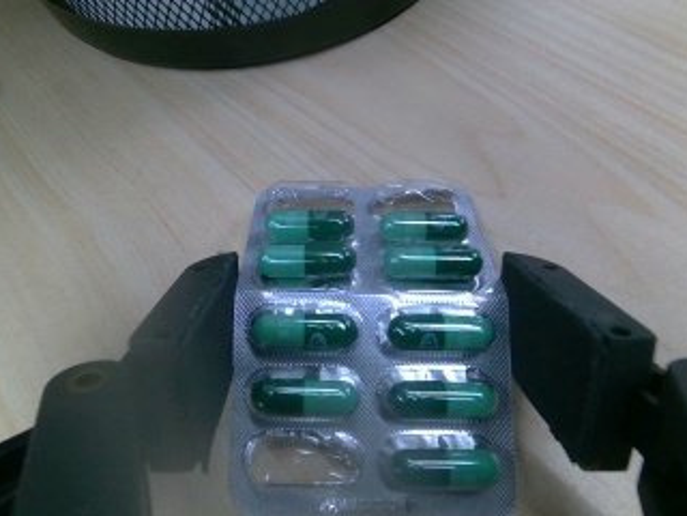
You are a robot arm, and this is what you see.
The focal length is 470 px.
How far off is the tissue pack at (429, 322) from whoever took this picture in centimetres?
No tissue pack in view

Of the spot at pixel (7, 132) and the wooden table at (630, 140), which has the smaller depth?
The wooden table at (630, 140)

